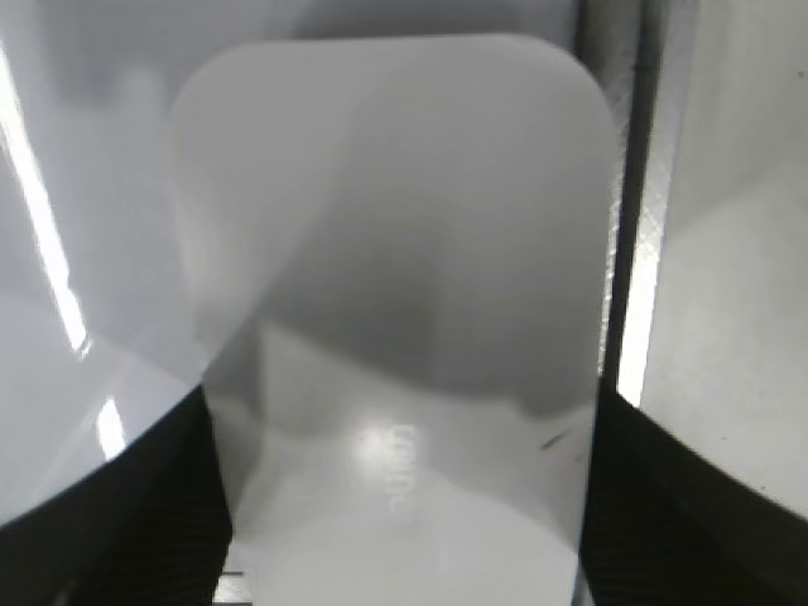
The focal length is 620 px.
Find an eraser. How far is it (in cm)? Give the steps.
Position in the image: (392, 251)
Edges: (201, 319), (600, 319)
Size in pixels = 600 - 201 = 399 px
True size ≈ 5.8 cm
Depth = focal length · true size / size in pixels = 620 · 5.8 / 399 = 9.0 cm
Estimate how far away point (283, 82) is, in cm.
7.9
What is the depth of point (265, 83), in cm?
7.9
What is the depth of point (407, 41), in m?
0.08
